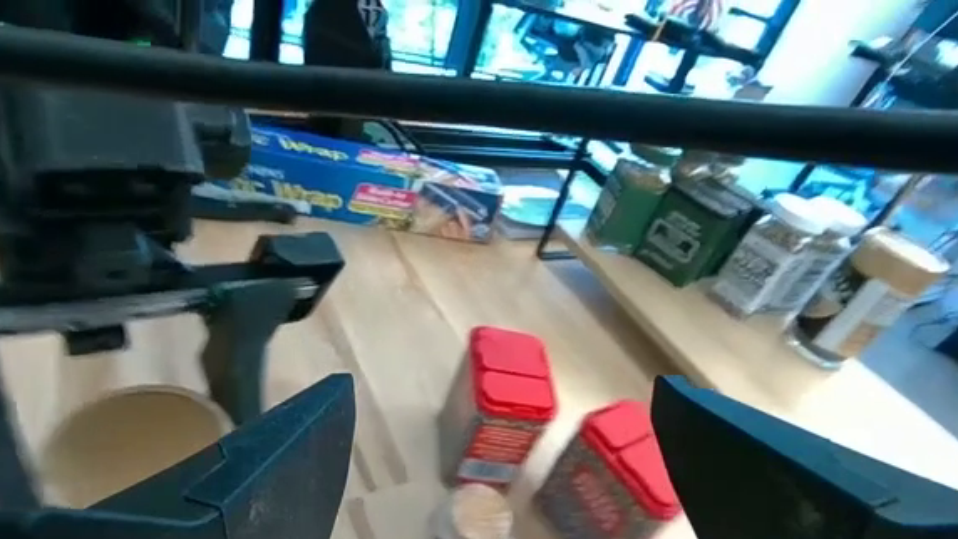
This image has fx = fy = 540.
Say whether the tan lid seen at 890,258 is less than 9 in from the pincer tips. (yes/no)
No.
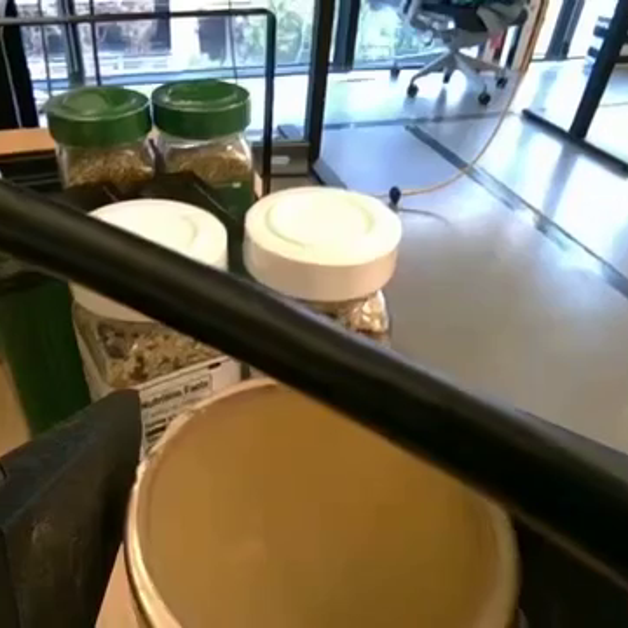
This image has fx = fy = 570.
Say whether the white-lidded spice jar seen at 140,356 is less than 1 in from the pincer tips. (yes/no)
No.
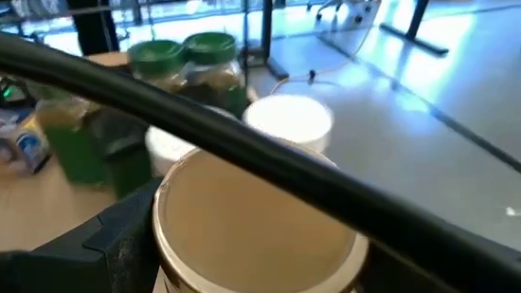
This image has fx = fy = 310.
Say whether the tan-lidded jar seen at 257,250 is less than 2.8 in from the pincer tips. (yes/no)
Yes.
